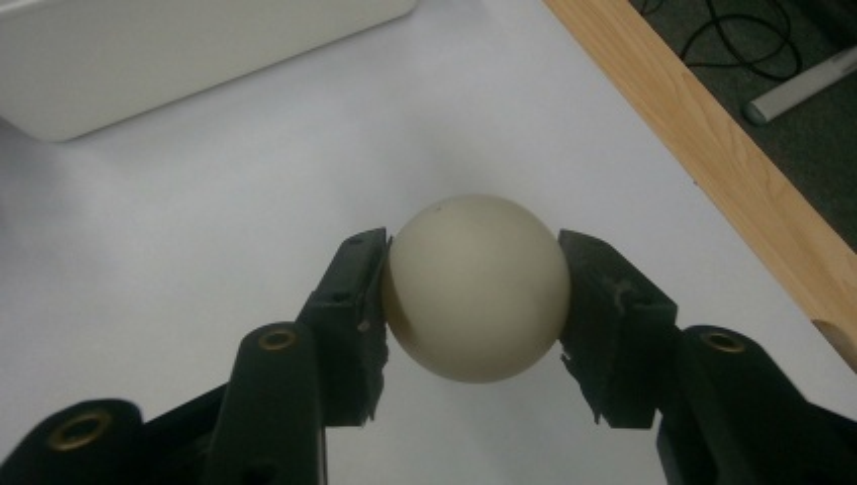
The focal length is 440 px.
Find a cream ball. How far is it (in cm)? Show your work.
Position in the image: (475, 289)
Opposite edges: (387, 288), (568, 288)
Size in the image = 568 - 387 = 181 px
True size ≈ 3.7 cm
Depth = focal length · true size / size in the image = 440 · 3.7 / 181 = 9.0 cm
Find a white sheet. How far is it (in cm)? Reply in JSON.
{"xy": [205, 231], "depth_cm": 25.8}
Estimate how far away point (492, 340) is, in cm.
8.4
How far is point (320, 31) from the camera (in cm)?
28.8
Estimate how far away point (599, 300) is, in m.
0.079
